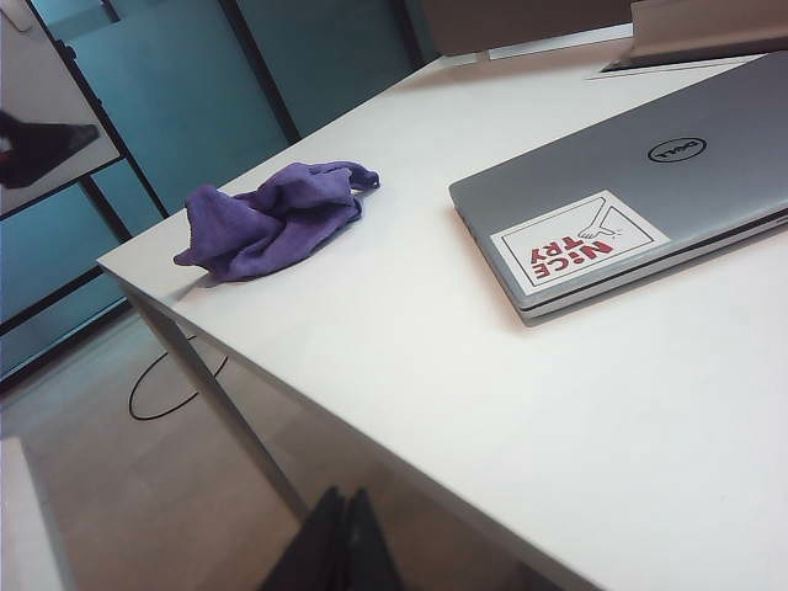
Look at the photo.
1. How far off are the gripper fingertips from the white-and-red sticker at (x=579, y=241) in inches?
Around 12.5in, I'd say.
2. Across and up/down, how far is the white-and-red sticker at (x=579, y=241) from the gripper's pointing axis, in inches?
Move 4.8in right and 3.4in down.
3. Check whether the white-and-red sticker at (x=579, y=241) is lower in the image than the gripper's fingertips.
No.
